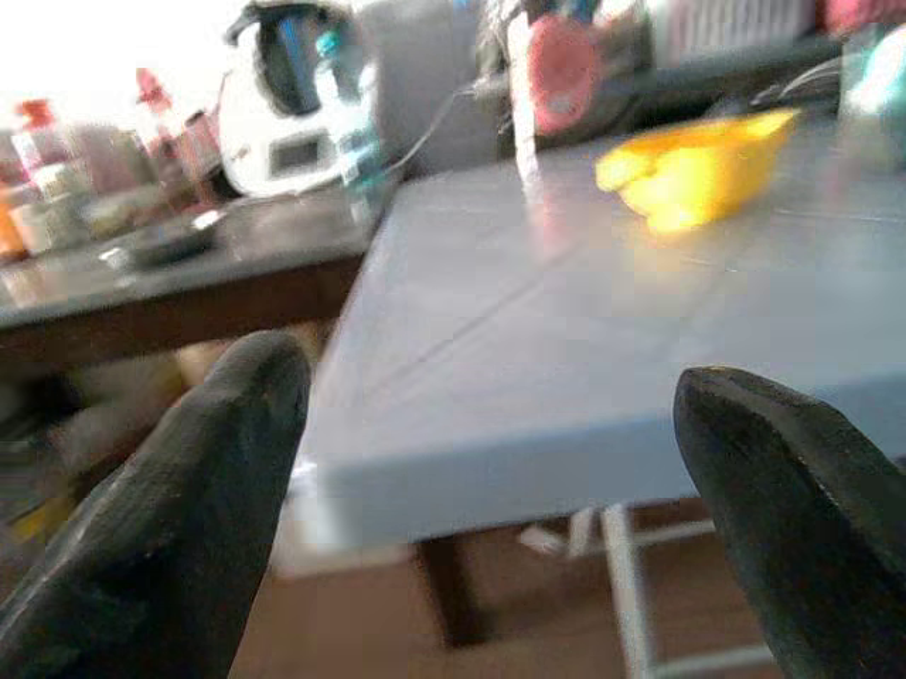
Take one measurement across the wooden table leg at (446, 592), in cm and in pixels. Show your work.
Real span ≈ 6.9 cm
Edge pixels: (429, 598), (469, 586)
Span in the image = sqrt((469 - 429)^2 + (598 - 586)^2) = 42 px
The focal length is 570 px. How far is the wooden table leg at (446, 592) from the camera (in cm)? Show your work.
Distance from the camera = focal length * real span / span in the image = 570 * 6.9 / 42 = 93.6 cm
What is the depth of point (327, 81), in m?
0.87
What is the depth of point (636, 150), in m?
0.41
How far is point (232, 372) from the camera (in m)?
0.08
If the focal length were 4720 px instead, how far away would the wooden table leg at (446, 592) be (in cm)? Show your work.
Distance from the camera = focal length * real span / span in the image = 4720 * 6.9 / 42 = 775.4 cm
